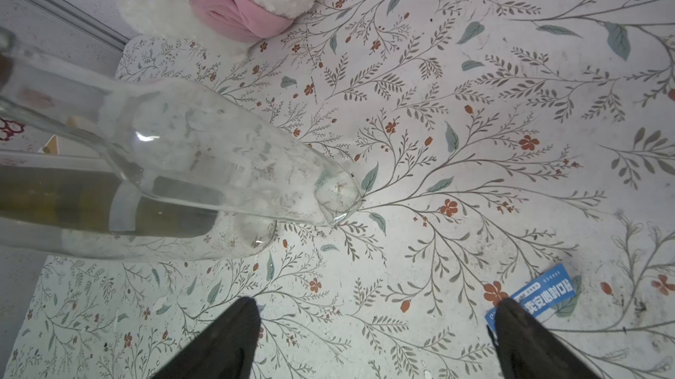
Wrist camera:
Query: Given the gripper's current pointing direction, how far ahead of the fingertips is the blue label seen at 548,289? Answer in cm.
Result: 8.6 cm
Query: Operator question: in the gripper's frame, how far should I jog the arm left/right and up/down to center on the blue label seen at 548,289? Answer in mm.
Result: 135 mm right, 91 mm down
